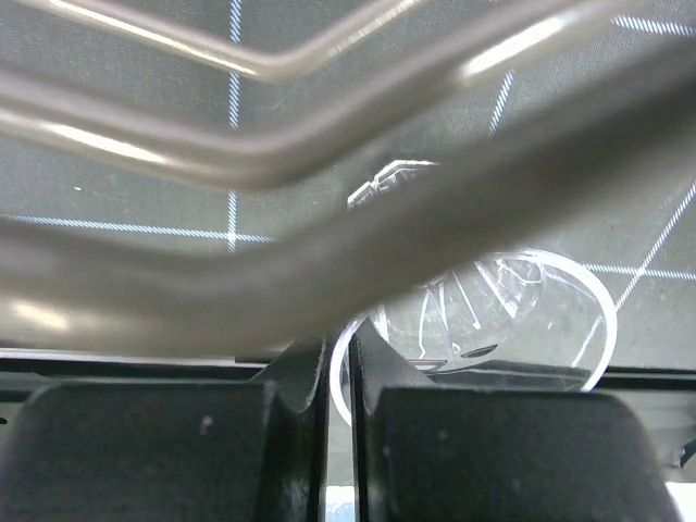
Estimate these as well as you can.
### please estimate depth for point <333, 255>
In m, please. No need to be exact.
0.20 metres

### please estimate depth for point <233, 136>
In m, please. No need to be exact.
0.17 metres

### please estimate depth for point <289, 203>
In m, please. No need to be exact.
0.19 metres

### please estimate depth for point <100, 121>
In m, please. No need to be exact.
0.16 metres

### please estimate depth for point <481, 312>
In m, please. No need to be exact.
0.24 metres

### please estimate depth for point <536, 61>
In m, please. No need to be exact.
0.16 metres

